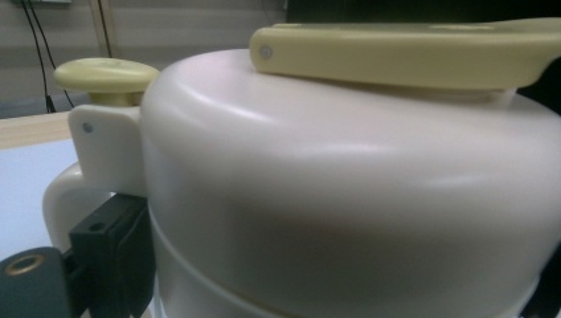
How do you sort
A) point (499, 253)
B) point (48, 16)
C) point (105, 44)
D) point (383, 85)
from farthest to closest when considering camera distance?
point (105, 44) → point (48, 16) → point (383, 85) → point (499, 253)

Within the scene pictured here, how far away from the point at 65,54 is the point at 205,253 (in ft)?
4.539

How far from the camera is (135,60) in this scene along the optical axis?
127.2 cm

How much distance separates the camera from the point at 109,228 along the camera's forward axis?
0.225 feet

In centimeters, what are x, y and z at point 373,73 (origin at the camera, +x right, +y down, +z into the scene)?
(2.1, -1.9, 6.5)

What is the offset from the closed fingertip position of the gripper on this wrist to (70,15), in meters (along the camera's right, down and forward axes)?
(-0.787, -0.540, 0.941)

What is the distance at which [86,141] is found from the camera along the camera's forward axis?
0.270 ft

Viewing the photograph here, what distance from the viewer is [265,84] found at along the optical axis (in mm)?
69

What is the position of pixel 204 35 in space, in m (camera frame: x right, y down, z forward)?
(-0.367, -0.596, 1.376)

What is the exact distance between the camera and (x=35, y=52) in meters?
1.034

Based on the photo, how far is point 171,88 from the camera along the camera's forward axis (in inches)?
2.60

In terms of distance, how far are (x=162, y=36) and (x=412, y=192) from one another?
4.811 ft

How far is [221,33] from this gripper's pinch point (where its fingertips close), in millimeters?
1478

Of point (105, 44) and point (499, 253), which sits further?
point (105, 44)

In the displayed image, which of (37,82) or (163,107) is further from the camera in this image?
(37,82)

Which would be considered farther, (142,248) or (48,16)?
(48,16)

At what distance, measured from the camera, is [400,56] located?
61mm

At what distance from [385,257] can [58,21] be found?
4.560 ft

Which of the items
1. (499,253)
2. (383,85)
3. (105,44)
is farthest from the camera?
(105,44)

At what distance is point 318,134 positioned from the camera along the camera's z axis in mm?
53

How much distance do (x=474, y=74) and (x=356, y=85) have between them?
2.4 cm

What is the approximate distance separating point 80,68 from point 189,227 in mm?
55

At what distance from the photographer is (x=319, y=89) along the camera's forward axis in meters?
0.068

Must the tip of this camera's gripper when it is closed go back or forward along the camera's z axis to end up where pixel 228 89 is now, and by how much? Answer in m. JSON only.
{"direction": "back", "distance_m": 0.048}

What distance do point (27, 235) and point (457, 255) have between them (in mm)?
241

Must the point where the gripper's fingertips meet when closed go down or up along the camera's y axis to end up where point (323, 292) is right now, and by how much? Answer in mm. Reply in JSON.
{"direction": "down", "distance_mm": 18}

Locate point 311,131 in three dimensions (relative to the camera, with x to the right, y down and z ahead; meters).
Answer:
(0.006, -0.005, 0.054)
